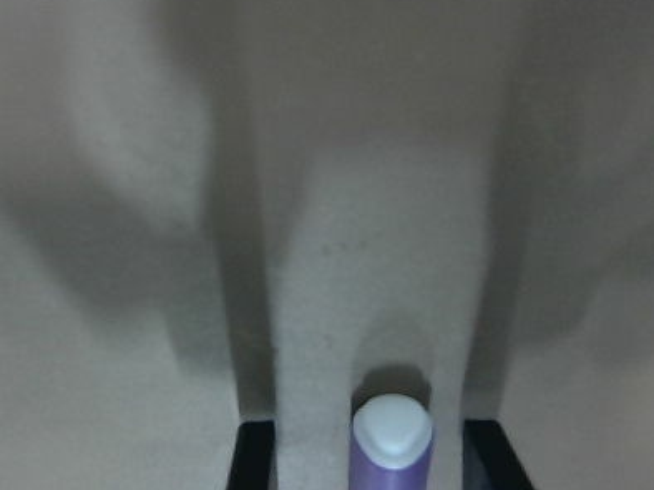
Operator: I want to know how far the surface at <22, 266> is from the camera.
Robot: 15 cm
Operator: Distance of the surface at <297, 210> from the lens?
Robot: 14 cm
Operator: Tell me how far into the scene the surface at <575, 306> sits, measured from the camera.
Robot: 16 cm
Operator: Who is nearer to the camera, the surface at <296, 137> or the surface at <156, 484>?
Robot: the surface at <296, 137>
Operator: Depth of the surface at <528, 484> from the viewer?
Robot: 14 cm
Operator: What is the depth value of the surface at <238, 181>?
Robot: 14 cm
